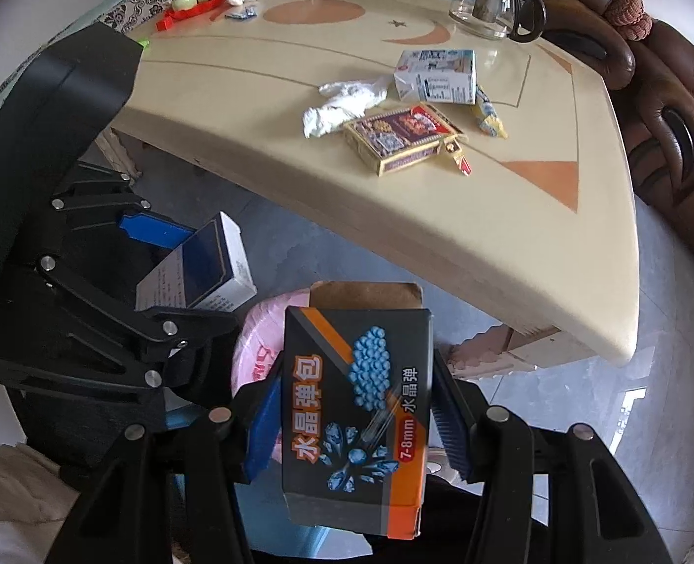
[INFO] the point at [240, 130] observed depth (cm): 27.2
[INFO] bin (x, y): [259, 343]
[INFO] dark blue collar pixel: Dark blue collar not visible
